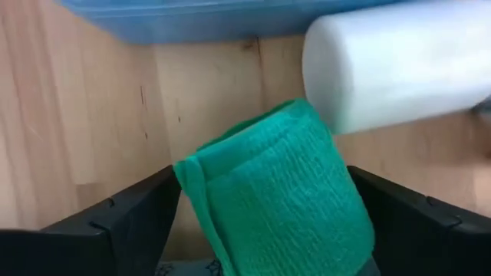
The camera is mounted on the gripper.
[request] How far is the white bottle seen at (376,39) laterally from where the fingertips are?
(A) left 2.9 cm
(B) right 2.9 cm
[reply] B
